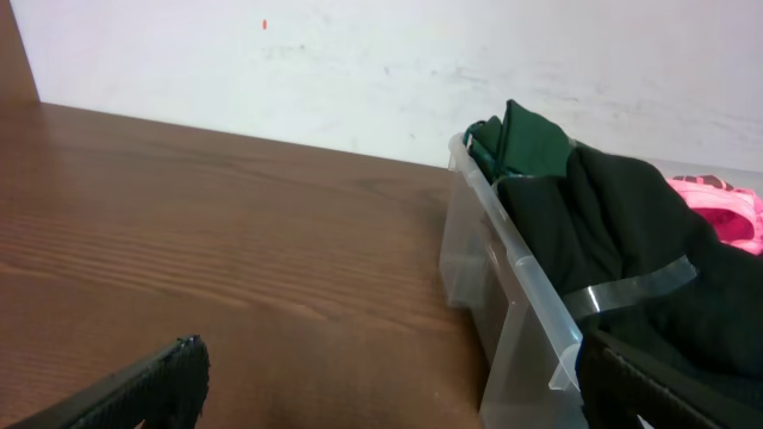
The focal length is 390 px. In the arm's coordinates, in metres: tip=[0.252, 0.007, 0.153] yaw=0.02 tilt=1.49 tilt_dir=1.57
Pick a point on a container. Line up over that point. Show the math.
Container: at (522, 404)
Going straight down, the gripper lands: below the picture
Gap right in the picture: about 0.100 m
Gap up in the picture: about 0.066 m
Picture right, in the arm's axes = (cos(yaw), sin(yaw)) = (cos(0.02), sin(0.02)) = (1.000, 0.020)
Picture up, in the arm's axes = (-sin(yaw), cos(yaw)) = (-0.020, 1.000)
Move = gap right * picture right + gap up * picture up = 0.100 * (1.000, 0.020) + 0.066 * (-0.020, 1.000) = (0.099, 0.068) m
Goal = tip + move = (0.252, 0.007) + (0.099, 0.068) = (0.351, 0.075) m
Distance to move = sqrt(0.099^2 + 0.068^2) = 0.120 m
Already lined up (within 0.02 m)? 0.120 >= 0.02, so no
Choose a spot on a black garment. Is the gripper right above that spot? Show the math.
Black garment: at (608, 225)
Going straight down, the gripper lands: below the picture
Gap right in the picture: about 0.119 m
Gap up in the picture: about 0.101 m
Picture right, in the arm's axes = (cos(yaw), sin(yaw)) = (cos(0.02), sin(0.02)) = (1.000, 0.020)
Picture up, in the arm's axes = (-sin(yaw), cos(yaw)) = (-0.020, 1.000)
Move = gap right * picture right + gap up * picture up = 0.119 * (1.000, 0.020) + 0.101 * (-0.020, 1.000) = (0.117, 0.103) m
Goal = tip + move = (0.252, 0.007) + (0.117, 0.103) = (0.369, 0.110) m
Distance to move = sqrt(0.117^2 + 0.103^2) = 0.156 m
Lined up (within 0.02 m)? 0.156 >= 0.02, so no
